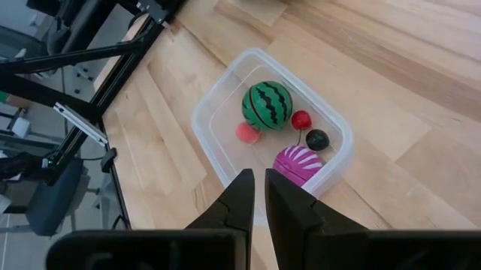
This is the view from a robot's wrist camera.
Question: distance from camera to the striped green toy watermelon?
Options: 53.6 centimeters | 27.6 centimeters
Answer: 27.6 centimeters

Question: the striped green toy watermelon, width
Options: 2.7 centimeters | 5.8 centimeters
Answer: 5.8 centimeters

